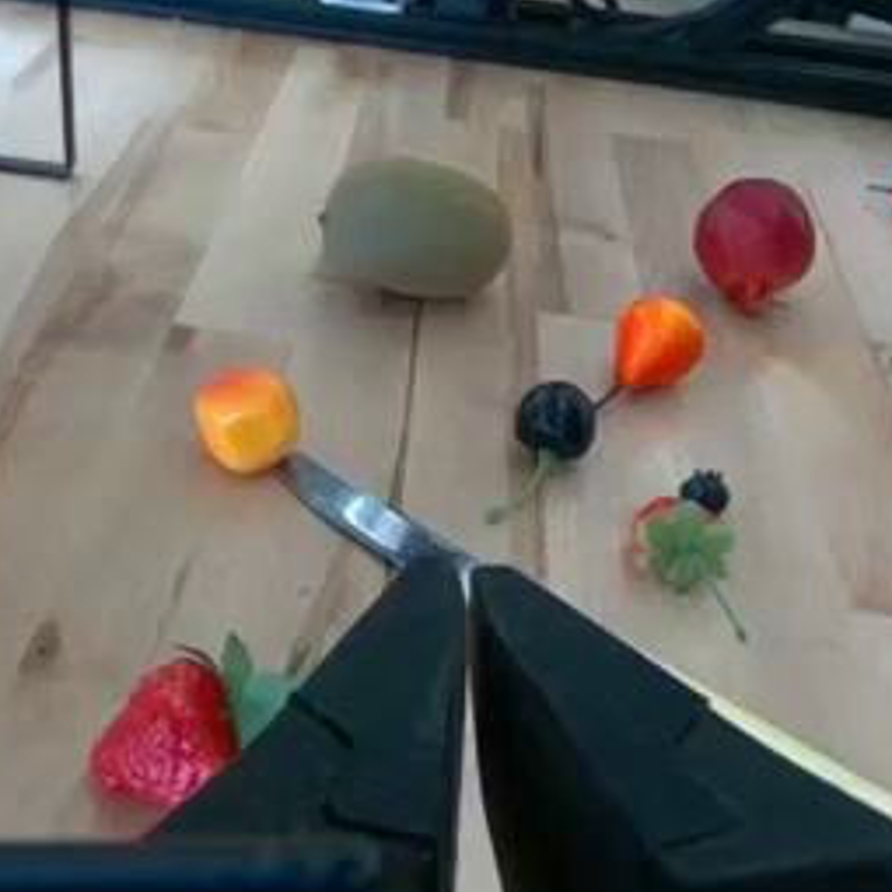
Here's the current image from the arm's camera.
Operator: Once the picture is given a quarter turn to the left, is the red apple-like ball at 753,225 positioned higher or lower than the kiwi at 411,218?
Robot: Higher.
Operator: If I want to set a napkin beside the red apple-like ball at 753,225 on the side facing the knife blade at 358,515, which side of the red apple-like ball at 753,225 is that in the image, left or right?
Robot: Left.
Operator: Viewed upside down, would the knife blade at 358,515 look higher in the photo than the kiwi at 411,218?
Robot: Yes.
